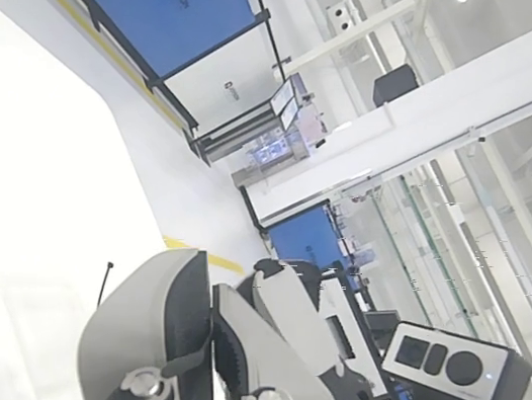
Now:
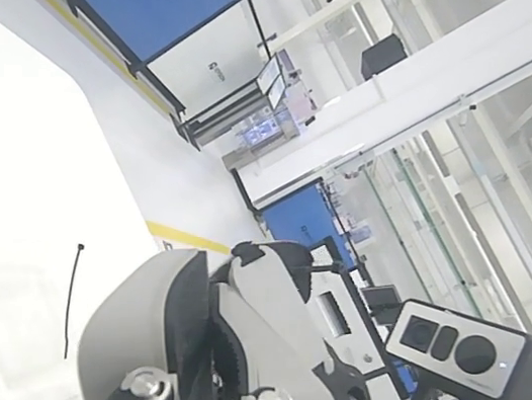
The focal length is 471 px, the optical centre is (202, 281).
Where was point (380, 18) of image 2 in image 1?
[394, 48]
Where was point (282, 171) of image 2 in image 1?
[290, 191]
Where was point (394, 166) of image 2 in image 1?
[401, 192]
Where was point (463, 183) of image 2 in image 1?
[469, 213]
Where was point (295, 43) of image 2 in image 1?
[309, 67]
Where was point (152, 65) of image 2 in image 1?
[168, 81]
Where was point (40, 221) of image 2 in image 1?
[65, 235]
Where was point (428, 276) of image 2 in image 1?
[430, 303]
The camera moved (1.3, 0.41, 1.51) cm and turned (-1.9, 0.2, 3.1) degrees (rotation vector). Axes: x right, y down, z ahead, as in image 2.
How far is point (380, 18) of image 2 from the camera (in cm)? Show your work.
In image 1: (394, 48)
Lens distortion: small
Corrected for the turn = (394, 48) rotated by (1.9, -0.2, -3.1) degrees = (382, 18)
Shift in x = 382 - 380 = 2 px, too small to triangulate
Depth by eye ~ 424.8 cm
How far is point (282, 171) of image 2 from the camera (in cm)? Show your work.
In image 1: (290, 191)
Lens distortion: small
Corrected for the turn = (290, 191) rotated by (1.9, -0.2, -3.1) degrees = (283, 170)
Shift in x = 283 - 282 = 1 px, too small to triangulate
Depth by eye ~ 334.8 cm
